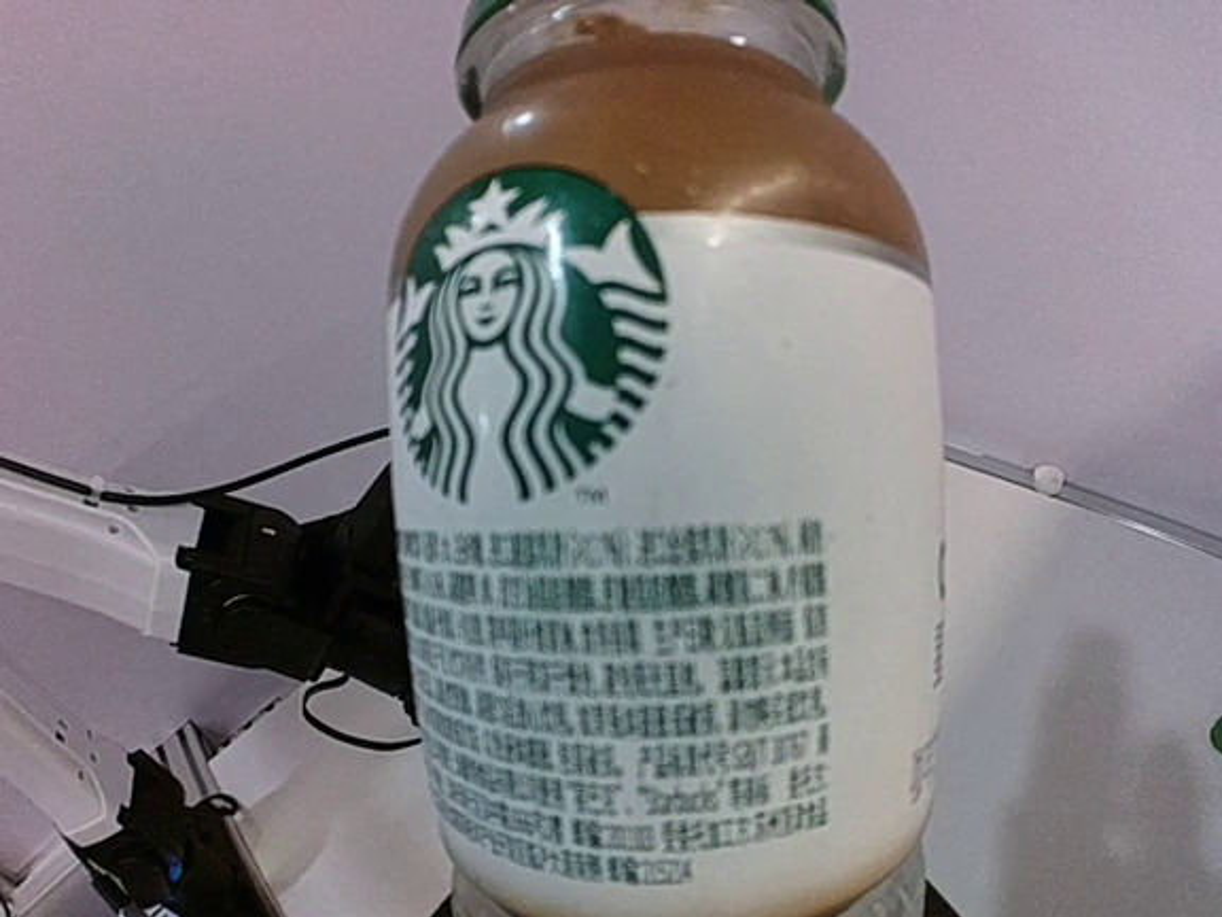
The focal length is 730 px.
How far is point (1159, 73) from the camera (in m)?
0.37
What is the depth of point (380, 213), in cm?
59.0
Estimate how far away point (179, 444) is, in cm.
52.1
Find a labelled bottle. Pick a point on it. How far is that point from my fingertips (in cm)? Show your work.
Where the fingertips would meet: at (690, 880), depth ≈ 9.3 cm
Labelled bottle: at (667, 461), depth ≈ 4.5 cm
Ahead = object depth - fingertip depth = 4.5 - 9.3 = -4.8 cm
Right of the fingertips ≈ -0.2 cm
Down from the fingertips ≈ -5.6 cm
Total distance = √(ahead² + right² + down²) = √((-4.8)² + (-0.2)² + (-5.6)²) = 7.4 cm
